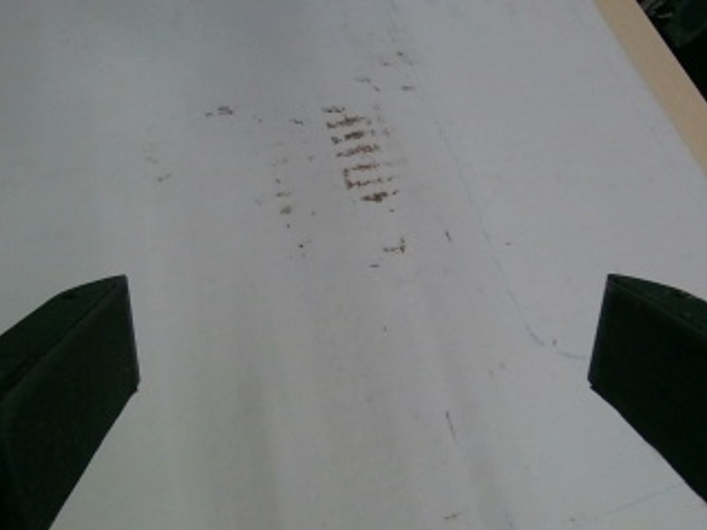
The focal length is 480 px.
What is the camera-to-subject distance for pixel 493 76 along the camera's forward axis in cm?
35.6

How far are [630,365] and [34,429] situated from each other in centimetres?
9.6

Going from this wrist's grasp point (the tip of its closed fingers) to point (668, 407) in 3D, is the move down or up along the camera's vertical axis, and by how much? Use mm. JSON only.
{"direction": "down", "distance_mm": 17}

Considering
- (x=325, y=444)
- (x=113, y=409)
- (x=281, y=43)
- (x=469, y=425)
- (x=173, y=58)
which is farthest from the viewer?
(x=281, y=43)

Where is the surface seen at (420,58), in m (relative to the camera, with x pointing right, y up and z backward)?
(0.047, 0.146, -0.343)

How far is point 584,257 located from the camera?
30.8 cm

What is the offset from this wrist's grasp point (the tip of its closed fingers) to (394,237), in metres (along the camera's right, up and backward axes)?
(0.022, 0.022, -0.162)

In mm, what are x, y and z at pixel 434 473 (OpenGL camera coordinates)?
(37, -98, -228)

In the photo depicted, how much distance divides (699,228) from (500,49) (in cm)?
18.9

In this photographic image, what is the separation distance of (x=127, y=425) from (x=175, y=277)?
0.234ft

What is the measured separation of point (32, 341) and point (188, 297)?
16.7 cm

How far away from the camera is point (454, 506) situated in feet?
0.73

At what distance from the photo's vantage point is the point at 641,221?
335mm

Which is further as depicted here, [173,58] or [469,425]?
[173,58]

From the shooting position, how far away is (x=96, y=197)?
23.6cm

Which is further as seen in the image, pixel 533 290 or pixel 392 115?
pixel 392 115

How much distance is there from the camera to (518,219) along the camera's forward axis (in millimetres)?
306

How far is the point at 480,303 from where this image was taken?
0.897 ft

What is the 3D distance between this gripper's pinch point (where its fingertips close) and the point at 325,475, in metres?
0.14

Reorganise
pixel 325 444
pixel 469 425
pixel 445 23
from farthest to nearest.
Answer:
pixel 445 23, pixel 469 425, pixel 325 444

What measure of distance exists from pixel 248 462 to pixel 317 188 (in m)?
0.15

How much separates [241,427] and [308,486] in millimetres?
39

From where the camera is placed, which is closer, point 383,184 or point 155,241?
point 155,241

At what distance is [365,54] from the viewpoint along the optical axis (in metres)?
0.33

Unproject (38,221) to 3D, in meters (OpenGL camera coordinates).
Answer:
(-0.154, 0.021, -0.223)

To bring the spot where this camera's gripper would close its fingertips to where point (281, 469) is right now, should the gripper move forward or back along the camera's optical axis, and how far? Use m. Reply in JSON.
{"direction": "forward", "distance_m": 0.097}

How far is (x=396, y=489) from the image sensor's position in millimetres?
220
